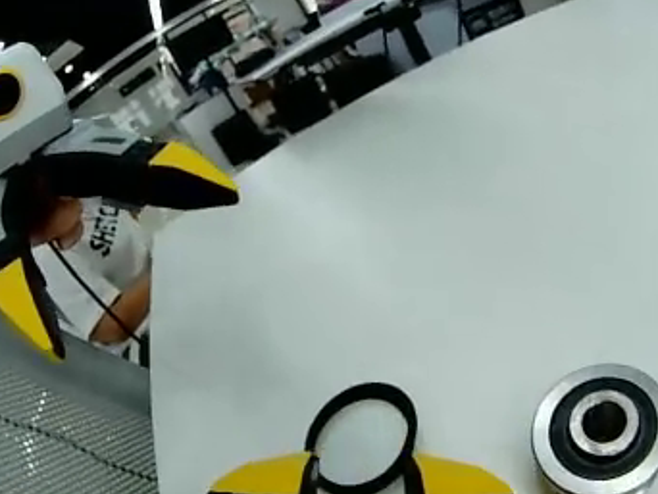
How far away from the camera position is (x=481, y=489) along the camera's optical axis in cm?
7.8

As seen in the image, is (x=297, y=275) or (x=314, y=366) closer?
(x=314, y=366)

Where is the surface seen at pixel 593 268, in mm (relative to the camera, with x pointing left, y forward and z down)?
(-109, 143, 8)

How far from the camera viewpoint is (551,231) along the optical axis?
0.564 ft

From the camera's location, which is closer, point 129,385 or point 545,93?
point 129,385

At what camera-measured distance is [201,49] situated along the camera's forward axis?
271.6 centimetres

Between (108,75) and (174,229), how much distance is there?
14.649ft

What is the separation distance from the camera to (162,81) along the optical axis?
3.69 meters

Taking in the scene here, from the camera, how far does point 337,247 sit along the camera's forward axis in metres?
0.26

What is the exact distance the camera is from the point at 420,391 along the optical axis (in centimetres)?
14.5

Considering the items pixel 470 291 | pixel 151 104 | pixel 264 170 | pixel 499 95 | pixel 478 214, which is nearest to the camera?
pixel 470 291

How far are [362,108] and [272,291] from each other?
0.31m

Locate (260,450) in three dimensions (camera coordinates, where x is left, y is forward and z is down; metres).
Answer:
(0.030, 0.158, 0.087)

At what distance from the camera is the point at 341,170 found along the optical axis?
0.35 m

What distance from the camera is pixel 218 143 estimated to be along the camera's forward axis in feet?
9.57

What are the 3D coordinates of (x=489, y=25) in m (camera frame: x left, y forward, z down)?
(-0.719, 1.583, -1.029)

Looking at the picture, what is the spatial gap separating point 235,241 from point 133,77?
4.46 meters

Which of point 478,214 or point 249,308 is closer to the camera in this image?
point 478,214

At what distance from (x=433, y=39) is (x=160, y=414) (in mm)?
1804

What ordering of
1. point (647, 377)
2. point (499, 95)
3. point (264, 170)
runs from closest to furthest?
point (647, 377) < point (499, 95) < point (264, 170)

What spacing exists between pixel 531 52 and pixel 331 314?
384 mm

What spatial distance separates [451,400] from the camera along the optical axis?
134 millimetres

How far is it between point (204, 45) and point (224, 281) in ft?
9.85
